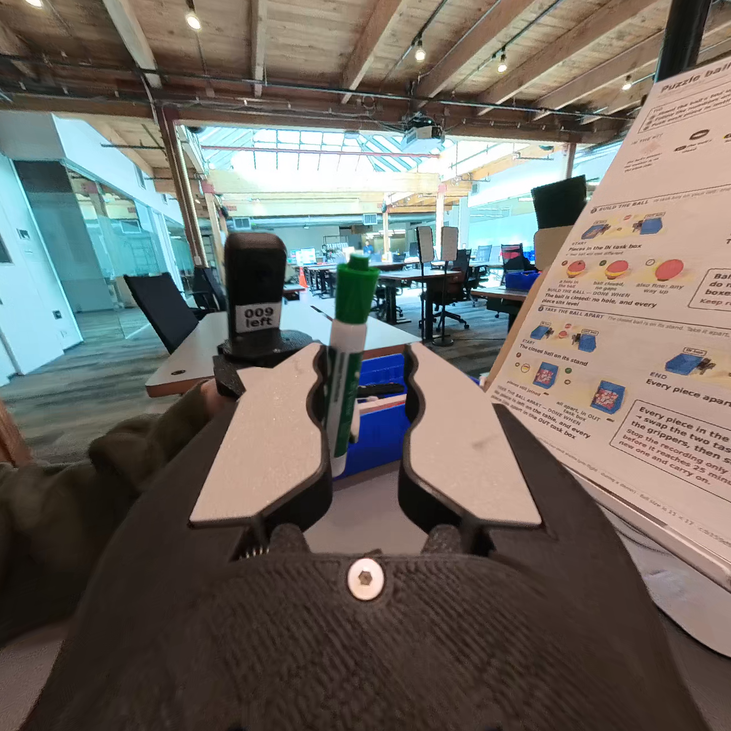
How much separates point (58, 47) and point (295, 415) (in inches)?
236.05

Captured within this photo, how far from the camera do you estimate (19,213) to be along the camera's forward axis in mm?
3809

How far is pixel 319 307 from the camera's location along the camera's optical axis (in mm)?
1763

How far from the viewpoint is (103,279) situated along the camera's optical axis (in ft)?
15.004

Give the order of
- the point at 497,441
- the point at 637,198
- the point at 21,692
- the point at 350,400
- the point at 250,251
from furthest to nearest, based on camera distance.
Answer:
1. the point at 637,198
2. the point at 21,692
3. the point at 250,251
4. the point at 350,400
5. the point at 497,441

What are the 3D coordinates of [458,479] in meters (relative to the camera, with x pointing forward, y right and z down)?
(0.070, 0.021, 0.026)

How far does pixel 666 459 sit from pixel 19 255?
572.7 cm

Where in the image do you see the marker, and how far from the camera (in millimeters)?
[348, 356], 137 millimeters

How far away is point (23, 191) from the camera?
392.4 centimetres

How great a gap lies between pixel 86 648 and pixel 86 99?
593.5cm

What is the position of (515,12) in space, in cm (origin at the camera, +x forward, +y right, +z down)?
(312.4, 153.0, -359.3)

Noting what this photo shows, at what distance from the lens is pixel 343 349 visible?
0.135 m

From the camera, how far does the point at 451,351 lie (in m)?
3.266

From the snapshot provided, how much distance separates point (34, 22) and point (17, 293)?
277.3 centimetres

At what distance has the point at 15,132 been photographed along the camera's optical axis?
12.148 feet

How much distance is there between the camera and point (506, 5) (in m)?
3.195

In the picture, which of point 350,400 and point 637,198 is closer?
point 350,400

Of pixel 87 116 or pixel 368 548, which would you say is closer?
pixel 368 548
